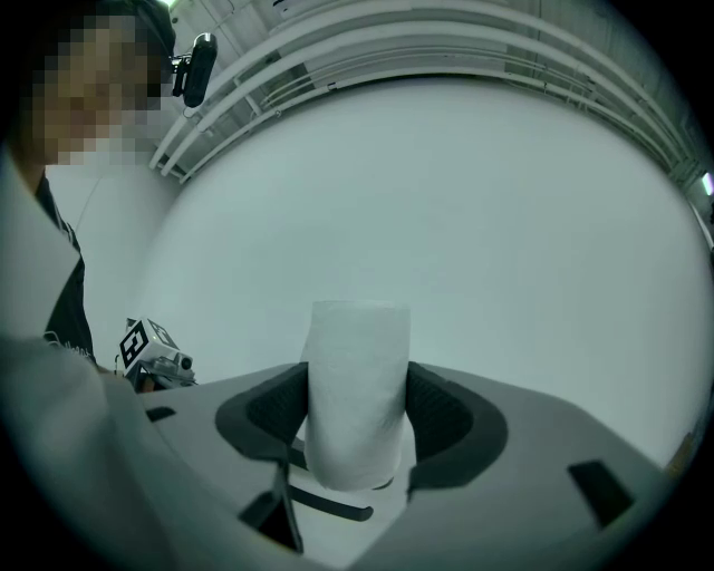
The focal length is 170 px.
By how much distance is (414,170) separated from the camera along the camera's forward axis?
1.016ft

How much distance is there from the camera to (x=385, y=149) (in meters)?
0.364

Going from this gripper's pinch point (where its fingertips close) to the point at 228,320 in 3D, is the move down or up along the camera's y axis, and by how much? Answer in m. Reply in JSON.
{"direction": "down", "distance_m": 0.027}

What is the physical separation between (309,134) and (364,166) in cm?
44.2

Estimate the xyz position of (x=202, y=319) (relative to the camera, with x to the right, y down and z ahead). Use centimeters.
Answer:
(-39.6, 9.3, 33.6)

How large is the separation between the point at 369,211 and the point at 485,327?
26.3 centimetres

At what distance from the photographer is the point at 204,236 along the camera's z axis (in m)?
0.491

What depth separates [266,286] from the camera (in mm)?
303

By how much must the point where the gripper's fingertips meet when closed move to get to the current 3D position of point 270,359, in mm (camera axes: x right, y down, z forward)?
(-137, 73, 140)

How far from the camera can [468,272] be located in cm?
21.1

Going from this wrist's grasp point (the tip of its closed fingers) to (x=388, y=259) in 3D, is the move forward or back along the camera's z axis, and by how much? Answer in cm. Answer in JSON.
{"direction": "forward", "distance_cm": 14.5}

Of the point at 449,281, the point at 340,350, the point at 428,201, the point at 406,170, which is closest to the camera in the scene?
the point at 340,350

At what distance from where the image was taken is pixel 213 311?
32.9 cm

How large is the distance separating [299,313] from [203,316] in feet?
1.023

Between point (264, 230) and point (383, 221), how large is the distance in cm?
28.3

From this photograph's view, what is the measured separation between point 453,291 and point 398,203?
0.183 metres

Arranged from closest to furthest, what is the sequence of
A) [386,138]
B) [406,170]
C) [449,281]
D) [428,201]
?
[449,281] < [428,201] < [406,170] < [386,138]

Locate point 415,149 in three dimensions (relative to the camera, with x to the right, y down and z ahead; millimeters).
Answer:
(141, -324, 336)

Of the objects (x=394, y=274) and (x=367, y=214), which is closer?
(x=394, y=274)

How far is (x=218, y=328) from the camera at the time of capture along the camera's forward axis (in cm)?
30.7

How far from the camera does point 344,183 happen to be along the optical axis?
0.349m

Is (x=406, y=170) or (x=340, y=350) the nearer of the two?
(x=340, y=350)

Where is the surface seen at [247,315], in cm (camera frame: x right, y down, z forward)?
(-21.6, 6.3, 29.3)

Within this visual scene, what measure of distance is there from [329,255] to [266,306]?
15.0 centimetres

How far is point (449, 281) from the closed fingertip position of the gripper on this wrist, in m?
0.180

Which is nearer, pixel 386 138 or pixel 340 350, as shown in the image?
pixel 340 350

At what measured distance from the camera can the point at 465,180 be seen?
0.875 ft
